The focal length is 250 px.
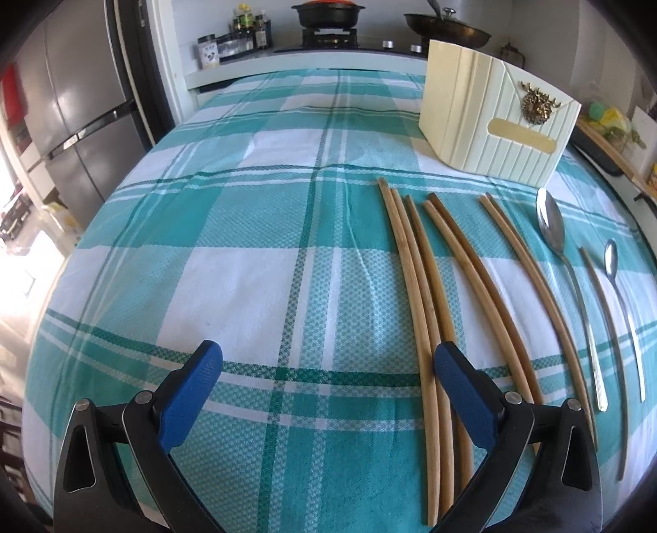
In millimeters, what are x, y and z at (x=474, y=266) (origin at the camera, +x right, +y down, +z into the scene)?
(97, -3, 146)

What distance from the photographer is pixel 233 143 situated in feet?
0.833

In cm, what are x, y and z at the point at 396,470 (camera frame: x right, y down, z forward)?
(3.1, 8.9, 8.4)

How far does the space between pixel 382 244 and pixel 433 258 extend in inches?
1.35

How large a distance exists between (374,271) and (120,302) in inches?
7.00

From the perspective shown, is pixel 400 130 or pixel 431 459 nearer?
pixel 431 459

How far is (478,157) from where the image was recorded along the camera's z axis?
197 millimetres

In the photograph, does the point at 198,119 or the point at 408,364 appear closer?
the point at 408,364

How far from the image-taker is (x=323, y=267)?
0.150 meters

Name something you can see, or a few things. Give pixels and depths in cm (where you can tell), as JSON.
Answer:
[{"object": "teal plaid tablecloth", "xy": [246, 267], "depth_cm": 15.2}, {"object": "cream utensil holder", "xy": [493, 123], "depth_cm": 16.5}, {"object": "steel fridge", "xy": [74, 103]}]

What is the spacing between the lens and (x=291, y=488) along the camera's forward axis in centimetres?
8.0

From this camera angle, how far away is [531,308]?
126mm

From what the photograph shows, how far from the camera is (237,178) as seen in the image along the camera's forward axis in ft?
0.690

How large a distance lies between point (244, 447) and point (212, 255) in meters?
0.120

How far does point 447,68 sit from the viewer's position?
0.163m

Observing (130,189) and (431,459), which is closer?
(431,459)

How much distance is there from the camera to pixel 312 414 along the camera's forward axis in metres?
0.102

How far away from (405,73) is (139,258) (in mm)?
688
